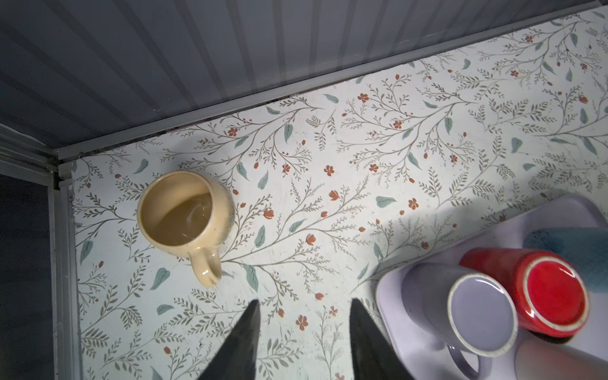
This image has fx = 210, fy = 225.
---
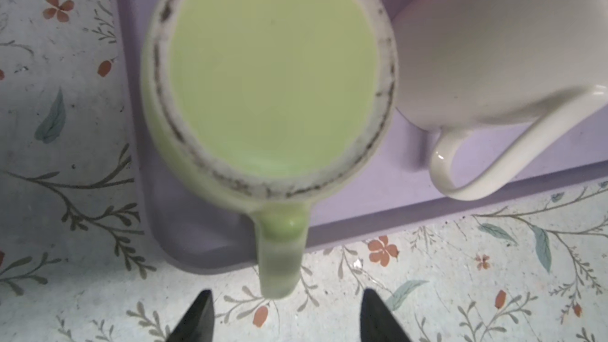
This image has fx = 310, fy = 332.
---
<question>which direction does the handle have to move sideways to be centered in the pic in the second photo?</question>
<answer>left</answer>
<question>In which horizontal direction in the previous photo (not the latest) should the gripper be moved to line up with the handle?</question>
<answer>left</answer>
